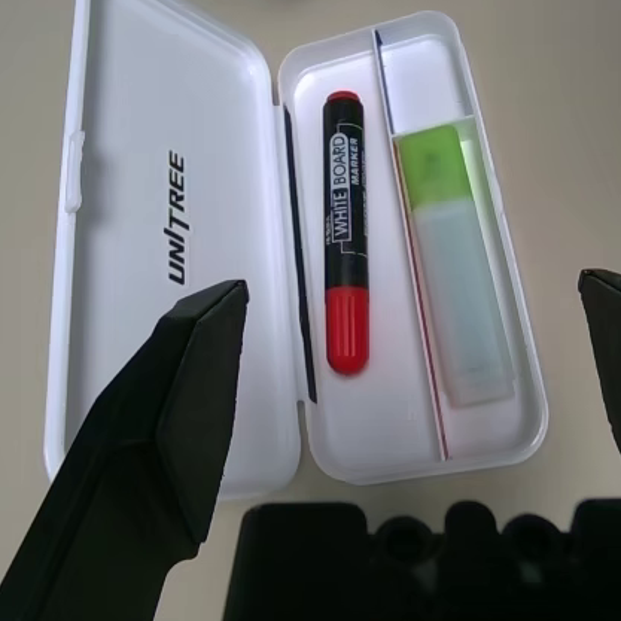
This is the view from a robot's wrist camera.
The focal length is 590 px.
**Question:** The red marker at (x=347, y=249): how wide?
**Answer:** 1.7 cm.

**Question:** What depth does the camera see the red marker at (x=347, y=249) at?
**Answer:** 23.5 cm.

